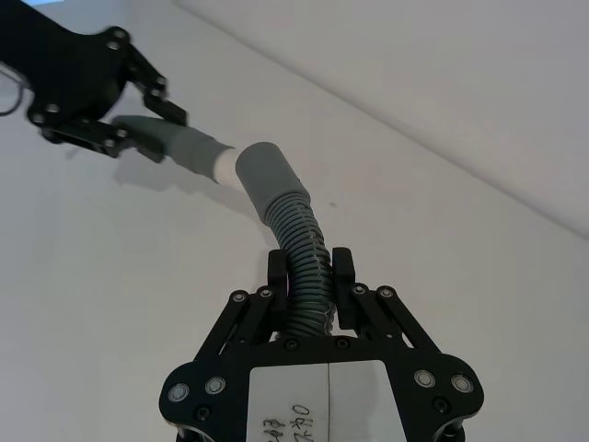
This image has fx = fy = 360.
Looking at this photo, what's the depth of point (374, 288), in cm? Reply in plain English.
The range from the camera to point (374, 288) is 31.8 centimetres.
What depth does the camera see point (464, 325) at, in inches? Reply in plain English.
From the viewpoint of this photo, point (464, 325) is 12.0 inches away.
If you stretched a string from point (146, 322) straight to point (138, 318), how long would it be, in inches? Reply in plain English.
The distance separating point (146, 322) and point (138, 318) is roughly 0.3 inches.
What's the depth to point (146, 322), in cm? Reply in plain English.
The distance from the camera to point (146, 322) is 28.8 centimetres.
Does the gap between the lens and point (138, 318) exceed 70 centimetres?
no
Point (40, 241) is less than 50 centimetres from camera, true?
yes
